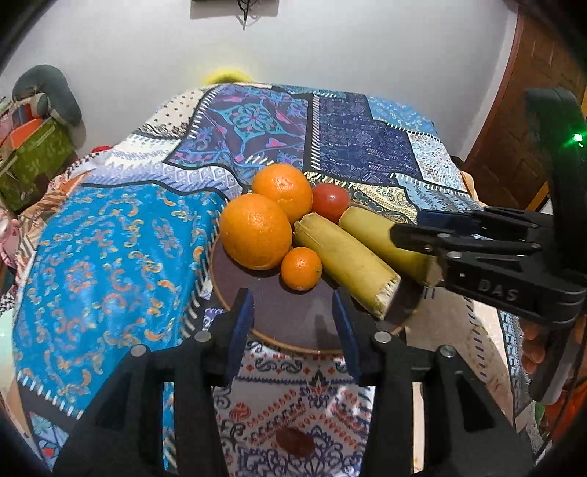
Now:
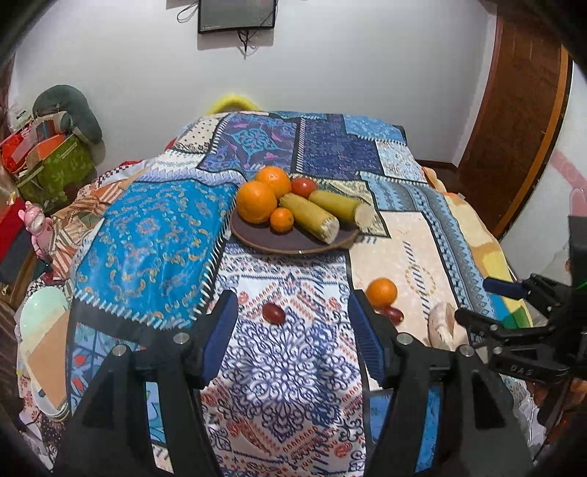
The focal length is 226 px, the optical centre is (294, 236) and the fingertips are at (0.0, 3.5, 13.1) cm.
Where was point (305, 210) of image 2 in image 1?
[345, 255]
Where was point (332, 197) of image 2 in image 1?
[380, 226]
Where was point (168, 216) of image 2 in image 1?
[109, 258]
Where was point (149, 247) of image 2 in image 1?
[84, 318]
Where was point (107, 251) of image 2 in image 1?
[35, 317]
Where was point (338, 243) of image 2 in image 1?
[401, 322]
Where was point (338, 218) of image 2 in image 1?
[399, 272]
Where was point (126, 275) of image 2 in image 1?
[62, 360]
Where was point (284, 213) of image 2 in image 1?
[306, 260]
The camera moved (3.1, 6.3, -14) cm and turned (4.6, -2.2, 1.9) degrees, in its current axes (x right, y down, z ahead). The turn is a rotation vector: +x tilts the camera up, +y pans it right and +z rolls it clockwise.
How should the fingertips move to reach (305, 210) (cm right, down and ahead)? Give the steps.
Match in image 1: (345, 255)
Lens distortion: small
With the camera's turn undone = (345, 255) rotated by (-4.6, 2.2, -1.9) degrees = (356, 272)
Disparity in y = 272 - 210 = 62 px
Pixels from centre = 272 - 236 = 36 px
Depth = (focal length * move down - pixels from centre * move ahead) / disparity = (226 * 6.3 - 36 * (-14)) / 62 = (1423.8 - (-504)) / 62 = 1927.8 / 62 = 31.1 cm
Right of the camera = (x - centre x) * depth / focal length = (305 - 294) * 31.1 / 226 = 1.5 cm
Down from the camera = (y - centre y) * depth / focal length = (210 - 236) * 31.1 / 226 = -3.6 cm
Offset = (right, down, depth) - fingertips = (1.5, -3.6, 31.1) - (0.0, 3.5, 13.1) = (1.5, -7.1, 18.0) cm
Between the fingers? no
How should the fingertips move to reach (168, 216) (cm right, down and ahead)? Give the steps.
Match in image 1: (109, 258)
Lens distortion: too large to triangulate
Estimated depth: about 28.2 cm
Right of the camera: about -17.7 cm
Down from the camera: about -2.8 cm
Offset = (right, down, depth) - fingertips = (-17.7, -2.8, 28.2) - (0.0, 3.5, 13.1) = (-17.7, -6.3, 15.1) cm
Between the fingers? no
